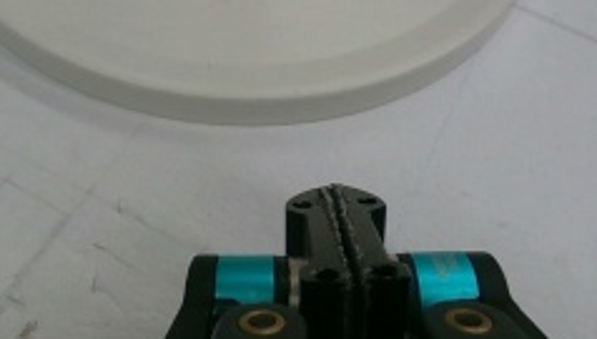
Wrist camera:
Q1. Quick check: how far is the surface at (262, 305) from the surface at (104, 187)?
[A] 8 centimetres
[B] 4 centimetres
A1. [A]

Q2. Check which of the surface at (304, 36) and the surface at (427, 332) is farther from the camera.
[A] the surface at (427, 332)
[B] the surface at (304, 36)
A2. [B]

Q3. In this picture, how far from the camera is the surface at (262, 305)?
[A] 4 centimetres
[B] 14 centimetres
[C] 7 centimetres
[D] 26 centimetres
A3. [C]

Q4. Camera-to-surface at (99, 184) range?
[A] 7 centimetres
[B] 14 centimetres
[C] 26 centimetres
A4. [B]

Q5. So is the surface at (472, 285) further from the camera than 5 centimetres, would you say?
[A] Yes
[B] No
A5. [A]

